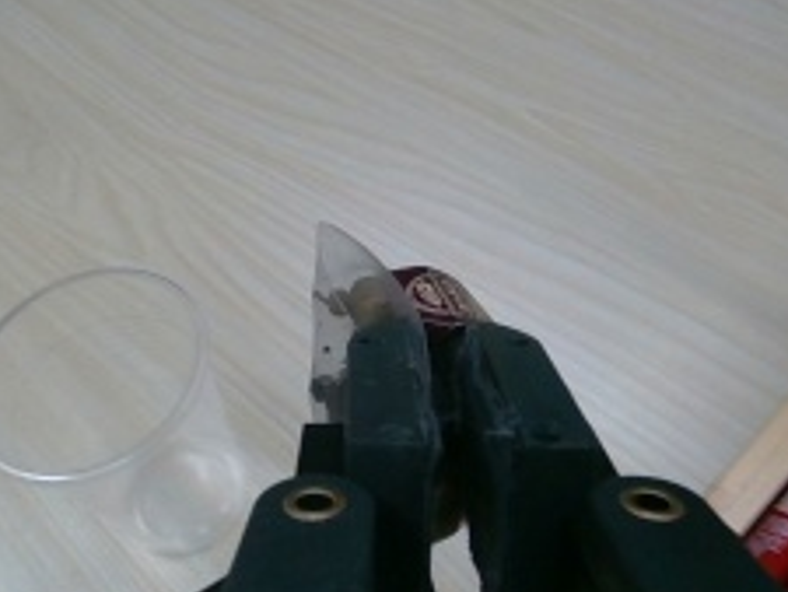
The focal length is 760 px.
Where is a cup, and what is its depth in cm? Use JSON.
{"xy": [96, 415], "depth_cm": 27.8}
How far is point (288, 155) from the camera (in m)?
0.39
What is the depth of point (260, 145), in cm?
39.8
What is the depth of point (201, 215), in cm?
37.3
